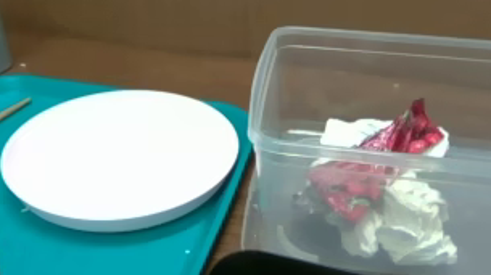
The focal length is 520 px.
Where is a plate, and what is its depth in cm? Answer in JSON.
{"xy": [119, 156], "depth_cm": 43.3}
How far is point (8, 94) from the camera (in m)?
0.534
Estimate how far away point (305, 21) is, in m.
0.614
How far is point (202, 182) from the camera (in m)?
0.393
